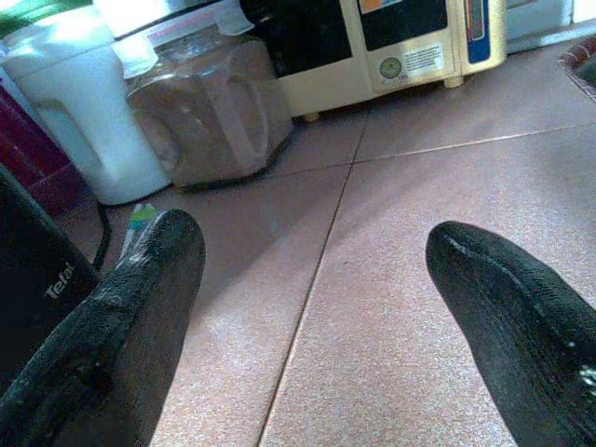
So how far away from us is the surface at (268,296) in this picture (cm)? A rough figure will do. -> It's roughly 22 centimeters from the lens.
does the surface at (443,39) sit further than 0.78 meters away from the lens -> No.
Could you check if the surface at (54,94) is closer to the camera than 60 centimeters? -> Yes.
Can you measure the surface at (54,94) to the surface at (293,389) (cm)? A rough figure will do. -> I get 36 centimeters.
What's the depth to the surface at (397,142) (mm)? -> 323 millimeters.
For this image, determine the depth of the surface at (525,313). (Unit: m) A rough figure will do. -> About 0.06 meters from the camera.
